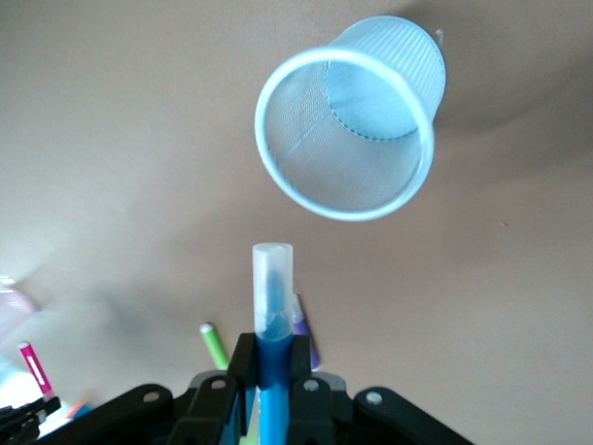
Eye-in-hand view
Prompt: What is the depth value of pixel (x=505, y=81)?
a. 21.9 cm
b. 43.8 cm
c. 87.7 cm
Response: a.

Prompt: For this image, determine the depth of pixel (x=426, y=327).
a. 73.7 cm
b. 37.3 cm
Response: b.

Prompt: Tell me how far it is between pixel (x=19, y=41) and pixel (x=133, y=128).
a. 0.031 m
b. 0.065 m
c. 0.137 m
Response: c.

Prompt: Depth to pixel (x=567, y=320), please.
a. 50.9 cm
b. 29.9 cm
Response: b.

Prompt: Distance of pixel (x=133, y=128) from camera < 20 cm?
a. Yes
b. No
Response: b.

